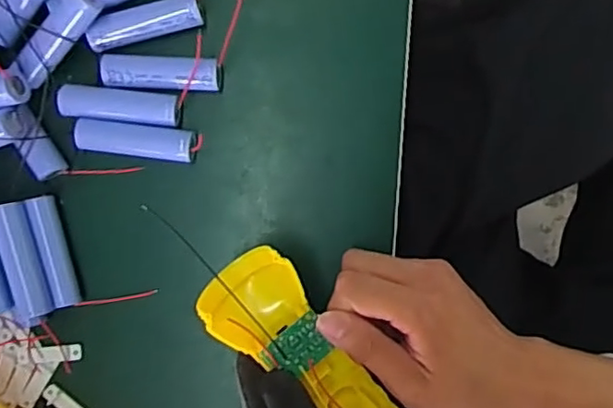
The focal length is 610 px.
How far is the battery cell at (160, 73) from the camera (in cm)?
35.8
